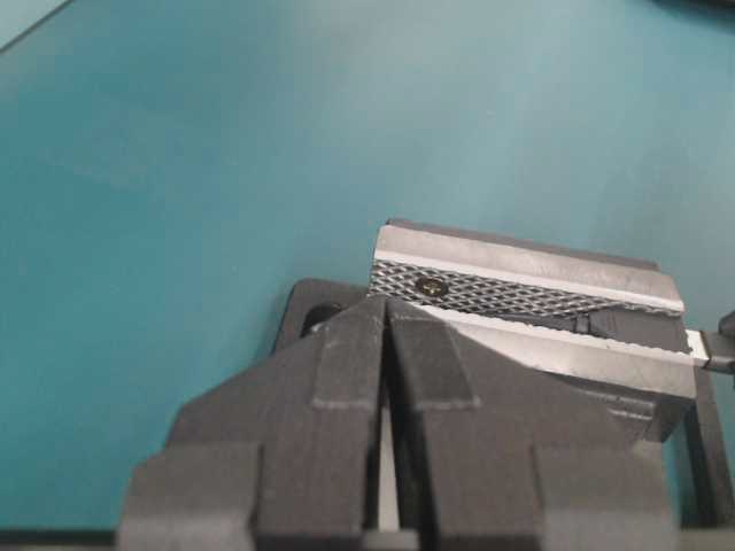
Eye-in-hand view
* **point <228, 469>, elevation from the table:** 17cm.
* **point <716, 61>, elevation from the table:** 0cm.
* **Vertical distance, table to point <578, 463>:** 17cm.
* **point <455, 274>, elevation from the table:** 5cm.
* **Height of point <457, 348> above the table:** 16cm.
